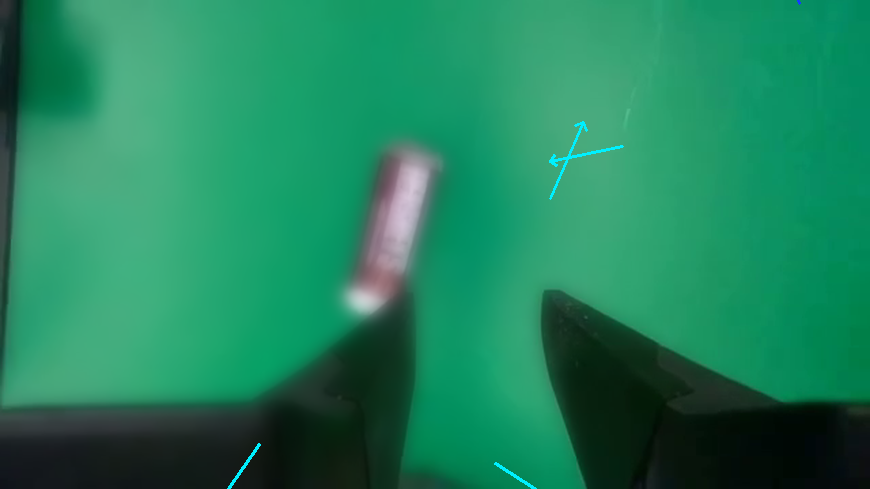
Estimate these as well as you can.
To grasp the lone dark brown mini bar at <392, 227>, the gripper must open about 0.027 meters.
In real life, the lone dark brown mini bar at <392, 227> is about 0.076 meters long.
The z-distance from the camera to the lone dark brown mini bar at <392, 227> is 0.215 meters.
